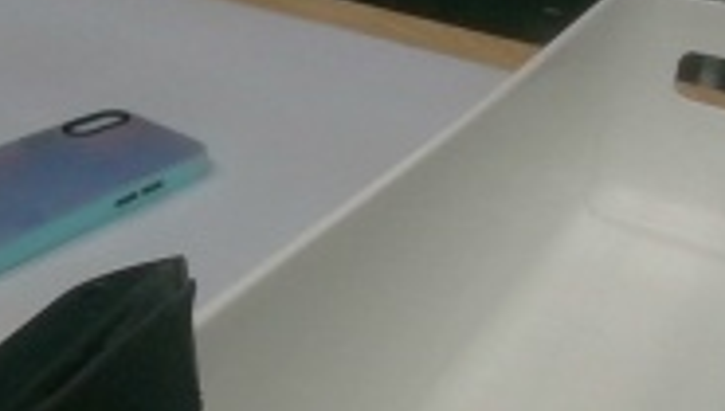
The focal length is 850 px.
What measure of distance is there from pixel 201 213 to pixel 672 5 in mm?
211

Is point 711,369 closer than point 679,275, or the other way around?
point 711,369

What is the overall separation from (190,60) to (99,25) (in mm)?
81

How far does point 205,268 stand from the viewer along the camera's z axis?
13.34 inches

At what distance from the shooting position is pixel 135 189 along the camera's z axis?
0.372 m

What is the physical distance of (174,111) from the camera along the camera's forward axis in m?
0.455

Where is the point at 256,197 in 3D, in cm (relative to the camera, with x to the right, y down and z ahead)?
(-4.5, -0.3, 38.3)

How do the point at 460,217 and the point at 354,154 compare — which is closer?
the point at 460,217

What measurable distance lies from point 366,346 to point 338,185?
176 millimetres

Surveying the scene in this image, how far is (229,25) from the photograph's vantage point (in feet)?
1.827

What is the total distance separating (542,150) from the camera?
11.64 inches

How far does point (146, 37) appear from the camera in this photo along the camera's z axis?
53.9 centimetres

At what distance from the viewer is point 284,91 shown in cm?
47.4

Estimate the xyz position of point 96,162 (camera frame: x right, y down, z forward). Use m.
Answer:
(-0.113, -0.018, 0.387)

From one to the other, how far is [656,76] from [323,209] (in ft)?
0.497

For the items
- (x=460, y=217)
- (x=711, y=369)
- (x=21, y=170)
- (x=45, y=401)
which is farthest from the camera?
(x=21, y=170)

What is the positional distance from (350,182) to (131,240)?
0.098 m

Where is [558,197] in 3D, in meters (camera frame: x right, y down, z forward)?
(0.077, -0.003, 0.327)

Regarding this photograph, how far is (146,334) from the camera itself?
8.1 centimetres

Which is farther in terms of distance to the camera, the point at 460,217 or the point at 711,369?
the point at 711,369

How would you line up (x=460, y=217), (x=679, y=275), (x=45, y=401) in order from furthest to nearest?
(x=679, y=275) → (x=460, y=217) → (x=45, y=401)

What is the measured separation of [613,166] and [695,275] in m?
0.064

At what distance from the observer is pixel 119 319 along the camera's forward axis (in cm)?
8.1
